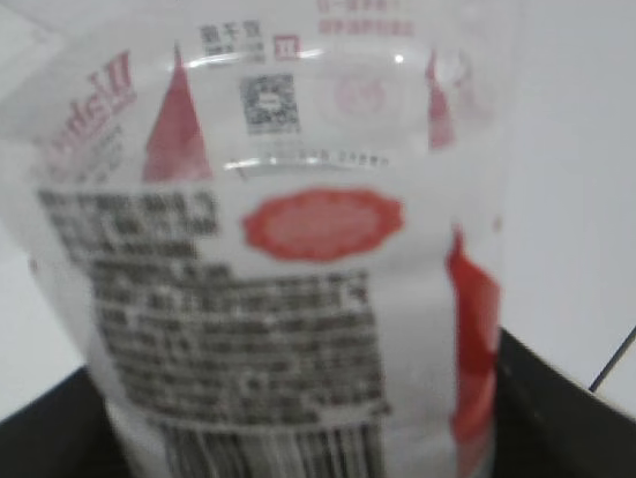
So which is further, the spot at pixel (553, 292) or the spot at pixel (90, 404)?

spot at pixel (553, 292)

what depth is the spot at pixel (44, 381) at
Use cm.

29.3

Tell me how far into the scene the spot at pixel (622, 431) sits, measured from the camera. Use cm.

7.2

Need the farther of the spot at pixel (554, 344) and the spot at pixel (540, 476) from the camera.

spot at pixel (554, 344)

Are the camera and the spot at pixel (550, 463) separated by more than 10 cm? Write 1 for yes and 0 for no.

0

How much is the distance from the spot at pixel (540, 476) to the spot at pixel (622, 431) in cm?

1.3

